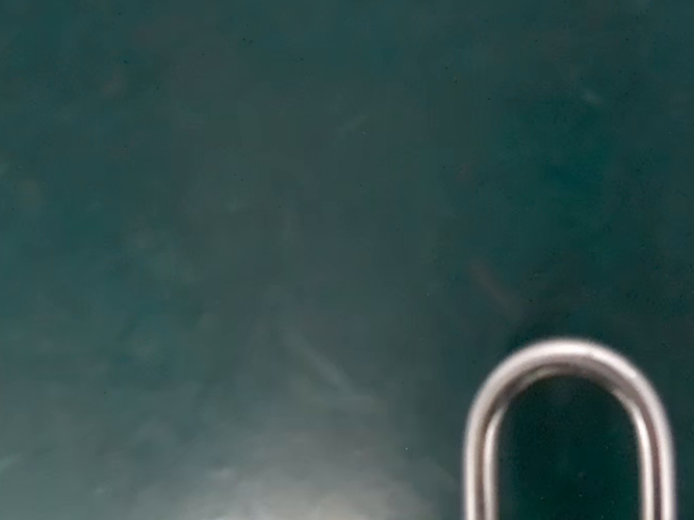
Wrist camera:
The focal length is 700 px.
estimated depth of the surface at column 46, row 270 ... 9.9 cm
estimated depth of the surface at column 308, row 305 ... 9.0 cm
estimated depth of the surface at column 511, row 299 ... 8.2 cm
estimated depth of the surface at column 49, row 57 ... 9.4 cm
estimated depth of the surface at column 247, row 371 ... 9.4 cm
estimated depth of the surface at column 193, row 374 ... 9.6 cm
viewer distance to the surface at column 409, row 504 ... 9.1 cm
